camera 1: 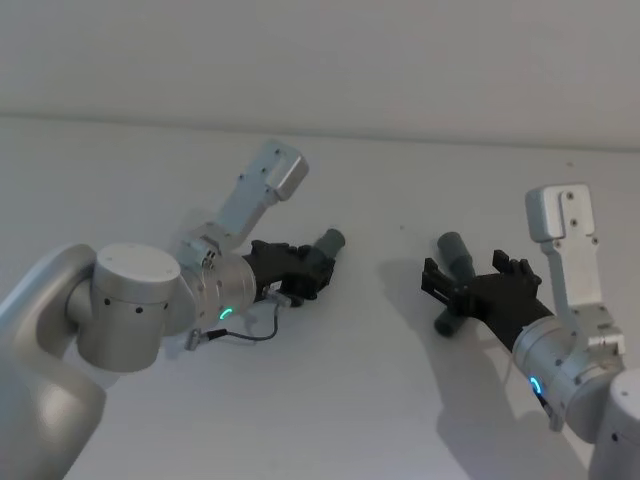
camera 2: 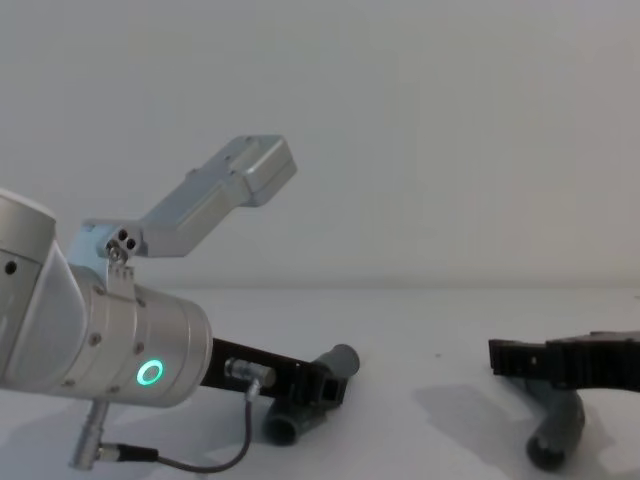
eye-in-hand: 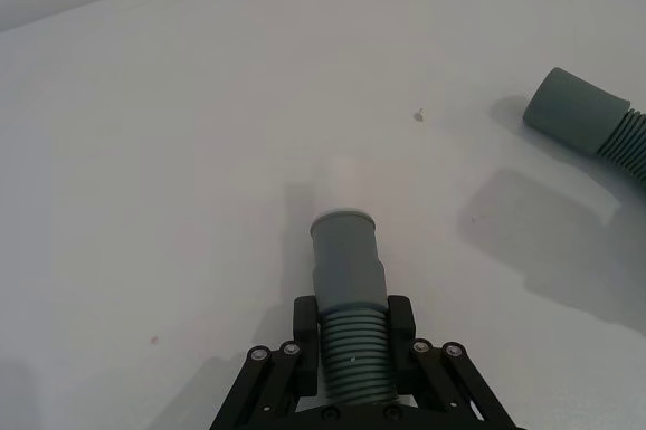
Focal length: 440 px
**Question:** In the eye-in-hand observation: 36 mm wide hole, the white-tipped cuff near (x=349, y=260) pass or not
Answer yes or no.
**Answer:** yes

